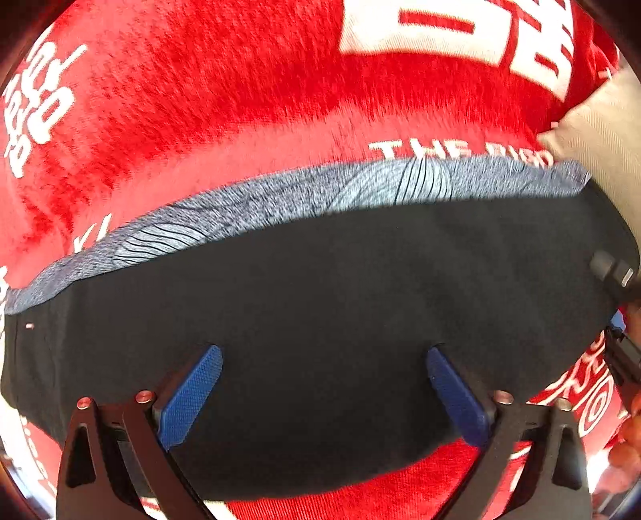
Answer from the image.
pixel column 148, row 380 z-depth (centimeters): 10.4
distance from camera to pixel column 230, row 205 (centimeters): 12.8
pixel column 284, row 307 vs pixel column 366, row 83 farther: pixel column 366, row 83
